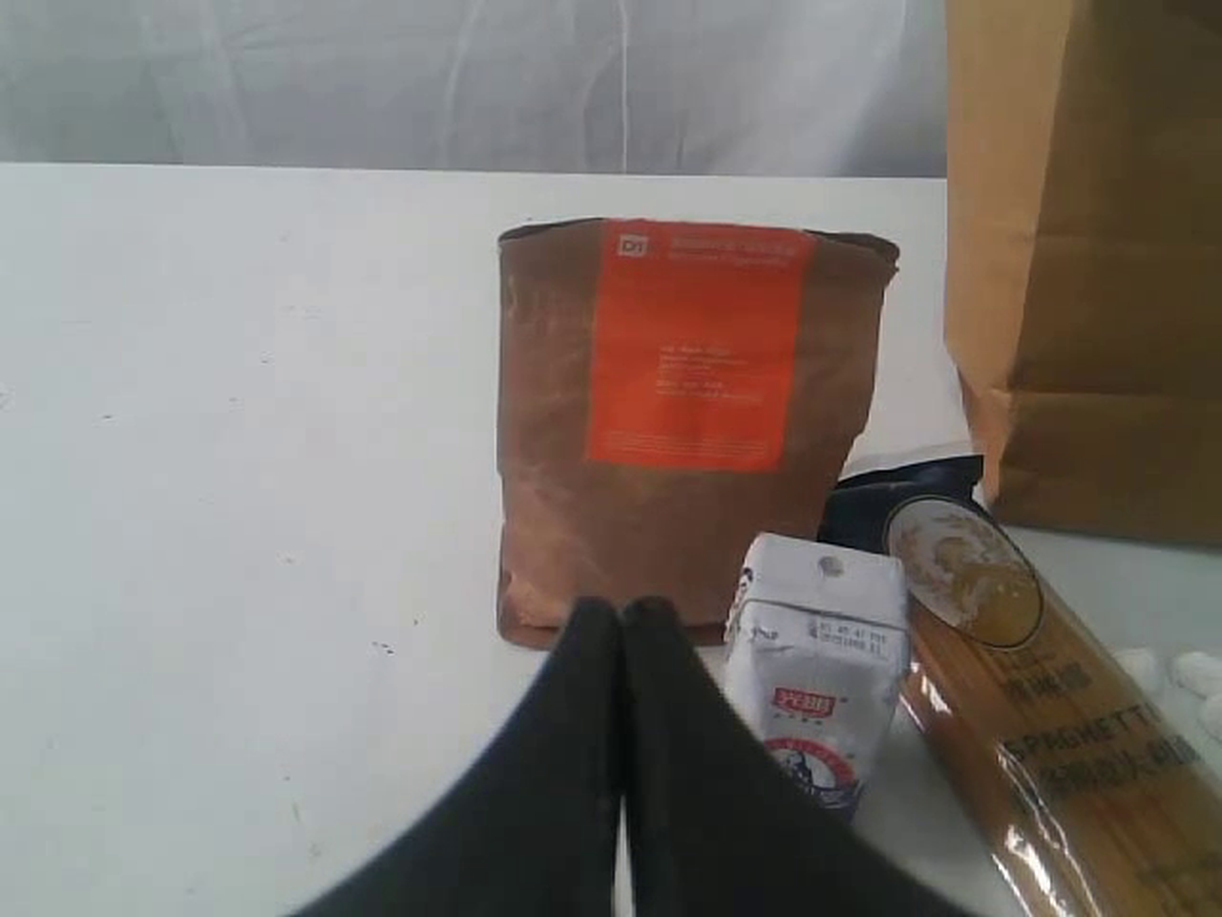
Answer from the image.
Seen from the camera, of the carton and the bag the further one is the bag.
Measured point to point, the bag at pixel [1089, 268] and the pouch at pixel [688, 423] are 17 cm apart.
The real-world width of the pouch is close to 12 cm.
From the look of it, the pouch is 31 cm from the camera.
